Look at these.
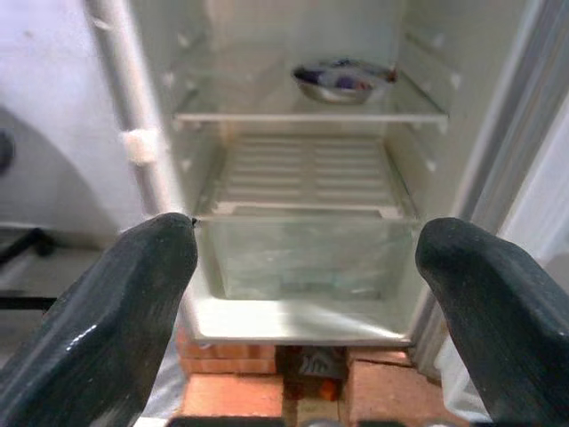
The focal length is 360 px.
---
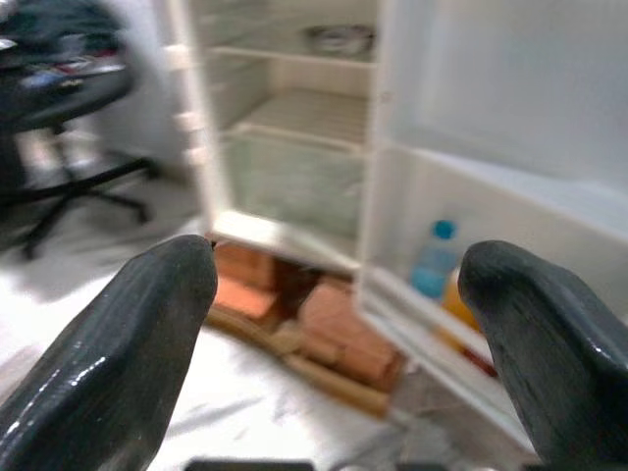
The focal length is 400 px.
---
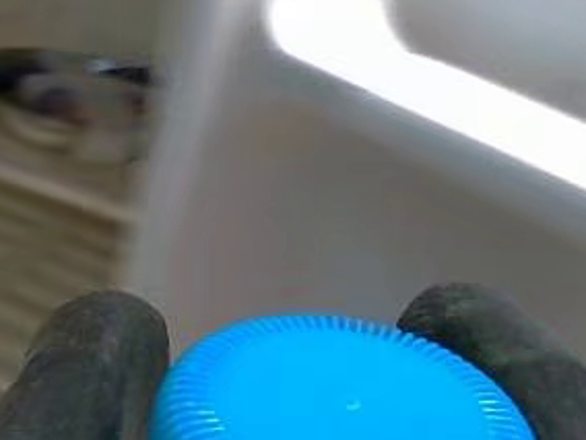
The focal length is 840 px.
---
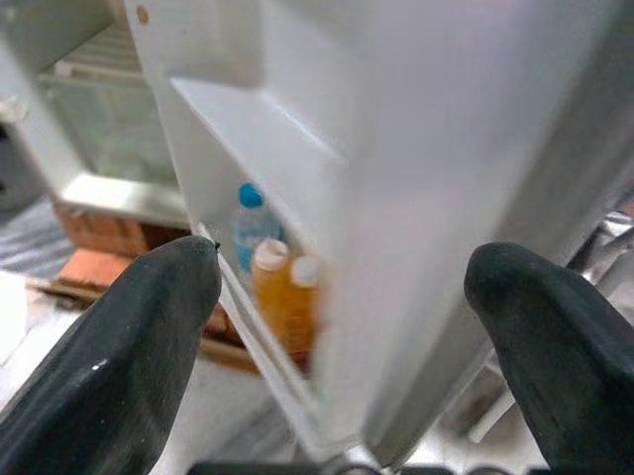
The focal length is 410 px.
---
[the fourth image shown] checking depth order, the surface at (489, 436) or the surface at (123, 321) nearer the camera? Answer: Pretty sure it's the surface at (123, 321).
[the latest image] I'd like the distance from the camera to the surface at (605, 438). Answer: Maybe 6.0cm.
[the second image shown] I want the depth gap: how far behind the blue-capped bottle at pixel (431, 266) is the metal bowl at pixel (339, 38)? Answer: The gap is 14.6cm.
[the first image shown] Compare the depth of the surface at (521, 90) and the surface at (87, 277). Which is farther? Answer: The surface at (521, 90) is deeper.
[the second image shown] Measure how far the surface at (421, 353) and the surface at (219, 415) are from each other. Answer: Estimated: 50.0cm.
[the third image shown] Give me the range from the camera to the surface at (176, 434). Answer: Depth: 6.6cm.
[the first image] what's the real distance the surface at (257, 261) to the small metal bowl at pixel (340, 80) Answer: 36.8cm or so.
